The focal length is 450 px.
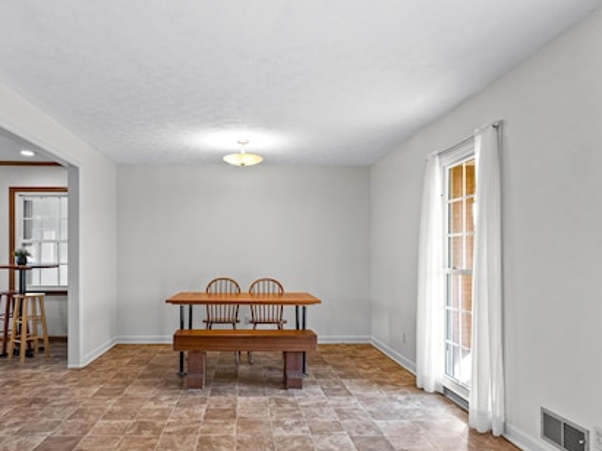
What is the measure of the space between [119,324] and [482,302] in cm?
465

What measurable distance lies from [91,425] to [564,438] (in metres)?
2.99

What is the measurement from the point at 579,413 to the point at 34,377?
4.50 metres

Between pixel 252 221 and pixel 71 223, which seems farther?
pixel 252 221

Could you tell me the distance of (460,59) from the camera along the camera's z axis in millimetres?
3047

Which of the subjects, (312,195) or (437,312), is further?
(312,195)

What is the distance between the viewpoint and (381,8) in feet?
7.83

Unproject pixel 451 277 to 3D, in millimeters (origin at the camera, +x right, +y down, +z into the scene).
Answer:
(1356, 489, 4264)

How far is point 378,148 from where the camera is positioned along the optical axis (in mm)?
5465

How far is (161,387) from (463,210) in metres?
3.15

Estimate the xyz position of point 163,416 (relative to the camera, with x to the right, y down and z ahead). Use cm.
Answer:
(-105, 146, 320)

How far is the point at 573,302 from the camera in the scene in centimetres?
260

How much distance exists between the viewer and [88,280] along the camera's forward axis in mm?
4810

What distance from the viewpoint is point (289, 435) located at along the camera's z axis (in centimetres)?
294

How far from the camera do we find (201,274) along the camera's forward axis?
6050 mm

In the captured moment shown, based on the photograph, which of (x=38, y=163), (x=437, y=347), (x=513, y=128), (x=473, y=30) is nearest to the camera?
(x=473, y=30)

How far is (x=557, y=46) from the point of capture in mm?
2807

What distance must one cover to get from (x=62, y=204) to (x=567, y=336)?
20.4 ft

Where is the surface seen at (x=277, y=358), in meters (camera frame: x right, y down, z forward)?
(-0.30, 1.63, 5.37)

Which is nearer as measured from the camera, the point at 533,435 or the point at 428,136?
the point at 533,435

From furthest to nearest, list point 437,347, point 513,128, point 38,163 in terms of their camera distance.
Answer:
point 38,163
point 437,347
point 513,128

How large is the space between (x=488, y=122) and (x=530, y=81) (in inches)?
19.5

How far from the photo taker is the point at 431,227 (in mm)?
4247
